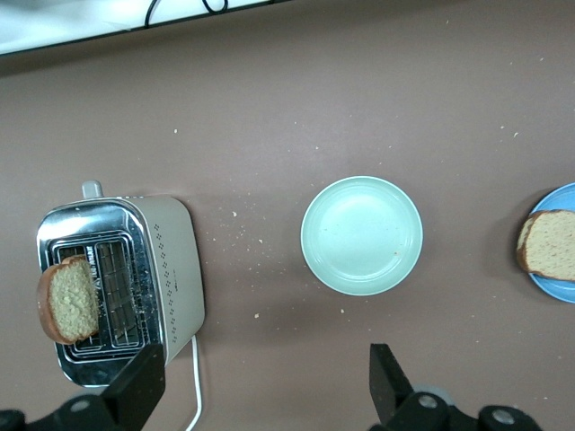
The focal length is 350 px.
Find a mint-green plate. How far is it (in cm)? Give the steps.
Pixel: (362, 231)
Edge pixels: (301, 235), (422, 235)
Span in the image = 422 - 301 = 121 px
True span ~ 19.8 cm
Distance = focal length * true span / span in the image = 350 * 19.8 / 121 = 57.3 cm
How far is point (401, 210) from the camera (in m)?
0.574
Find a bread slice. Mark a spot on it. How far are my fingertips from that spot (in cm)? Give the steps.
Where the fingertips would meet: pixel (268, 351), depth ~ 16.4 cm
Bread slice: pixel (68, 312), depth ~ 42.8 cm
Forward = object depth - fingertip depth = 42.8 - 16.4 = 26.4 cm
Right of the fingertips ~ -26.4 cm
Down from the fingertips ~ 5.3 cm
Distance = sqrt(forward**2 + right**2 + down**2) = sqrt(26.4**2 + (-26.4)**2 + 5.3**2) = 37.7 cm
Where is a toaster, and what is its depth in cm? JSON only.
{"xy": [137, 241], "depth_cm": 43.5}
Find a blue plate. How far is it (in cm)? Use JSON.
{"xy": [561, 197], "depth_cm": 55.5}
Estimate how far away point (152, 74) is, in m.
0.600
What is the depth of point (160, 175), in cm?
61.3
